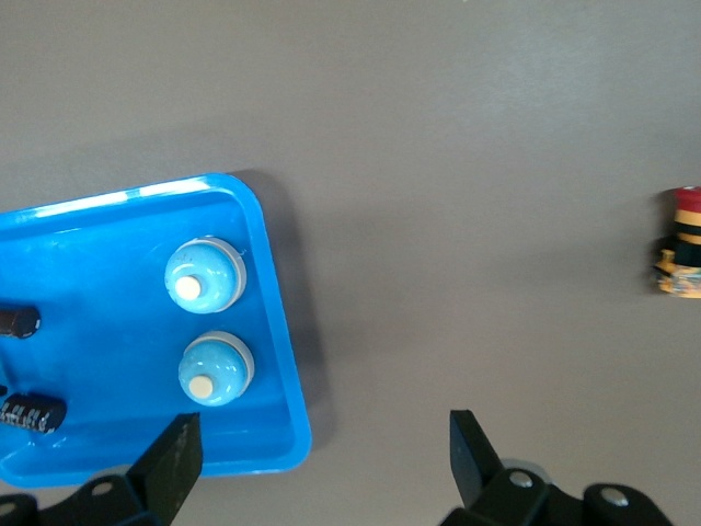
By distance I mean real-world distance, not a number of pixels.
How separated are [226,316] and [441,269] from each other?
0.19 metres

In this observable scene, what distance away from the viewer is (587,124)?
305 millimetres

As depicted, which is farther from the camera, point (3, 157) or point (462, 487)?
point (3, 157)

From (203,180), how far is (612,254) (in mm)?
317

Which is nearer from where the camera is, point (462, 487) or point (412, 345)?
point (462, 487)

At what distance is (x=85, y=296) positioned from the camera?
385 mm

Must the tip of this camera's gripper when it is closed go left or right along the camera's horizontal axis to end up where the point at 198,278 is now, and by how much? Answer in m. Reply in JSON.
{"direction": "left", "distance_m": 0.109}

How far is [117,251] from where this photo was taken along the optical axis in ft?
1.22

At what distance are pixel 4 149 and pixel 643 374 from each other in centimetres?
57.0

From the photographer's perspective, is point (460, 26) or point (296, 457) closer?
point (460, 26)

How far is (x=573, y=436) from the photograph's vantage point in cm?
36.4

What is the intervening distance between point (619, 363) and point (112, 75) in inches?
18.59

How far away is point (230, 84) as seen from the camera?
1.074 ft

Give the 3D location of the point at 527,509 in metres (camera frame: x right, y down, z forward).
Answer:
(0.039, 0.055, 0.094)

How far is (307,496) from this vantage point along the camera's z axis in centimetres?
41.2

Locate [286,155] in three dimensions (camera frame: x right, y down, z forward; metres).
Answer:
(-0.053, -0.087, 0.336)

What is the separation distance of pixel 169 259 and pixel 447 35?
11.24 inches

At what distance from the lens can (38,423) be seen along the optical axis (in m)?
0.39

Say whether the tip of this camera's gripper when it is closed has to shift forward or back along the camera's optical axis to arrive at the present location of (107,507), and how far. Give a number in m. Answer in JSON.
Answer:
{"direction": "back", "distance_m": 0.068}

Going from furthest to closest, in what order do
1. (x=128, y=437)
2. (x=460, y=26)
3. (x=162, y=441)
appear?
(x=128, y=437) → (x=460, y=26) → (x=162, y=441)

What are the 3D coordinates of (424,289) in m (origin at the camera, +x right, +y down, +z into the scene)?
(0.058, 0.021, 0.349)

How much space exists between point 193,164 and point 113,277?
129 mm

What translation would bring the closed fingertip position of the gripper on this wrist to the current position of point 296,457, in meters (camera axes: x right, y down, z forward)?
(-0.038, 0.107, 0.201)

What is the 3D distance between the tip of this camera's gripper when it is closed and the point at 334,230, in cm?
20.2

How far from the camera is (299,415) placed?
35.3 cm

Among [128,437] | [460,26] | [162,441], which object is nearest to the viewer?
[162,441]

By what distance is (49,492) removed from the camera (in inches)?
17.40
